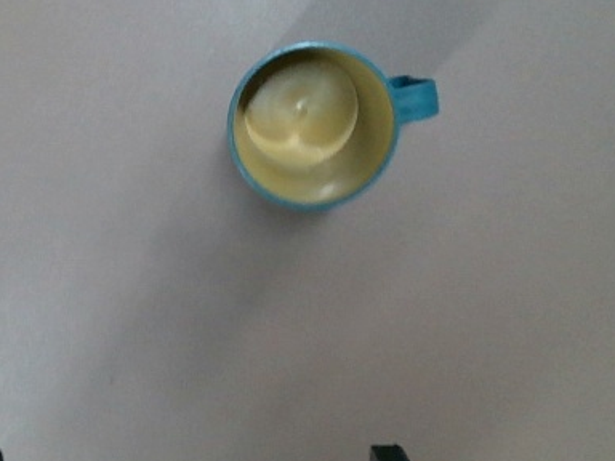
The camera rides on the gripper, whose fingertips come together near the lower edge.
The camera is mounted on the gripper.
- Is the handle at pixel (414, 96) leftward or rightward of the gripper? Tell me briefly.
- Confirmed: right.
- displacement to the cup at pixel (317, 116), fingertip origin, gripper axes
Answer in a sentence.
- Move the gripper 0.069 m right, 0.106 m up and 0.247 m forward.
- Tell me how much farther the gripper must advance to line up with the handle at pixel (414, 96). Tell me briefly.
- 0.162 m in the pointing direction.
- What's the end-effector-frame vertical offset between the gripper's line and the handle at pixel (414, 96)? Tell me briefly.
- Just 0.110 m up.
